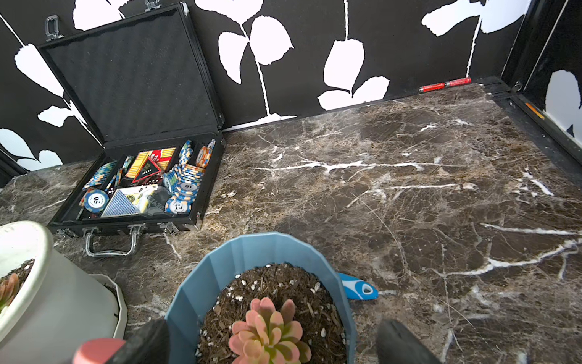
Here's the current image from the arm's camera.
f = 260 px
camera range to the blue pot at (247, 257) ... 0.235 m
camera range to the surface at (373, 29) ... 0.451 m
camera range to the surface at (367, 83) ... 0.516 m
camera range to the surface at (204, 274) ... 0.217 m
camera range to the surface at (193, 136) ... 0.492 m
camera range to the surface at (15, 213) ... 0.511 m
